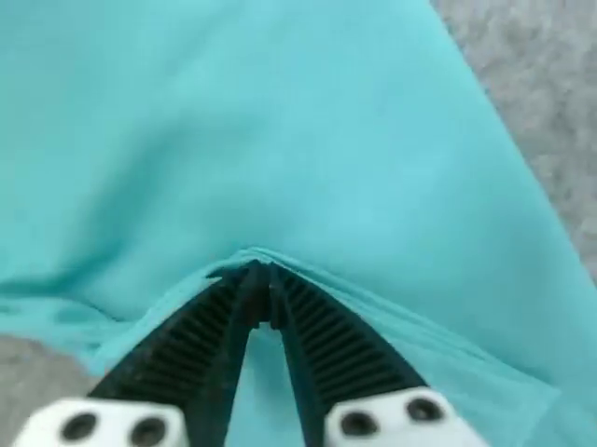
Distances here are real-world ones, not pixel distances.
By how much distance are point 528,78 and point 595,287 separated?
0.219 feet

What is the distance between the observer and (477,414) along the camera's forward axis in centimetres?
13.8

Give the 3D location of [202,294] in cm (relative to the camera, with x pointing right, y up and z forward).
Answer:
(-2.4, -2.0, 11.0)

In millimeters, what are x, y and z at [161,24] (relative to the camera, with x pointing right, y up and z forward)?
(-31, 46, 100)

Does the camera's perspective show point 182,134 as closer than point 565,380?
Yes

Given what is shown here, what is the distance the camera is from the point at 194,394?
0.271ft

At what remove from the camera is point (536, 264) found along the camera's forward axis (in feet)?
0.398

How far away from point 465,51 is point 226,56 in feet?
0.190

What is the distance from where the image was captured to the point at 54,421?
0.237 ft

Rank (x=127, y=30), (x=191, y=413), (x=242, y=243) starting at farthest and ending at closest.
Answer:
(x=242, y=243) > (x=127, y=30) > (x=191, y=413)

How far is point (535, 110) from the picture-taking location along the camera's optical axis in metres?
0.108

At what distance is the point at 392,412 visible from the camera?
76mm

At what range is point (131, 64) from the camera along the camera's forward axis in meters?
0.104

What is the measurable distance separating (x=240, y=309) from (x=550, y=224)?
8.9 cm

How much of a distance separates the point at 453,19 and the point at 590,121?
4.5 centimetres

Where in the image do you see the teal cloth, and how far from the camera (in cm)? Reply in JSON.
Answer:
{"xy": [281, 122], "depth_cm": 10.9}

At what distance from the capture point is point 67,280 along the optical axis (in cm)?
12.4
